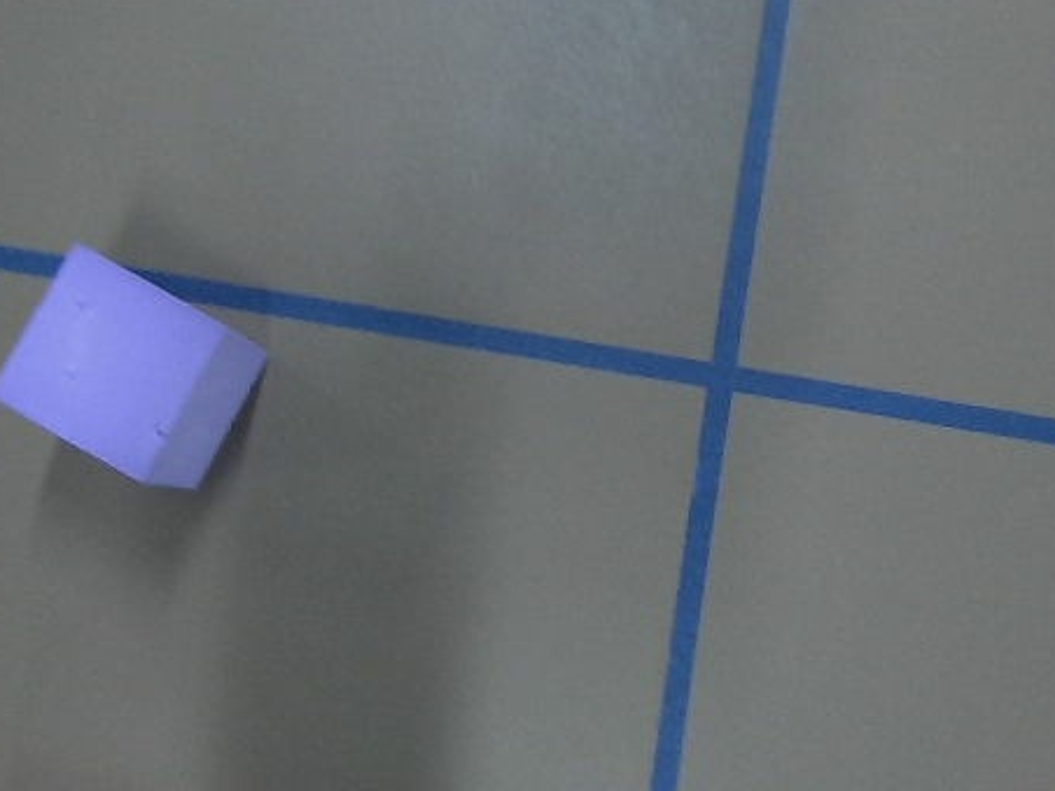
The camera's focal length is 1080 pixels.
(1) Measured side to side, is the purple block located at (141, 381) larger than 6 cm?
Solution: Yes
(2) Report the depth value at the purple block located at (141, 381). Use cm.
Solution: Its depth is about 36.9 cm.
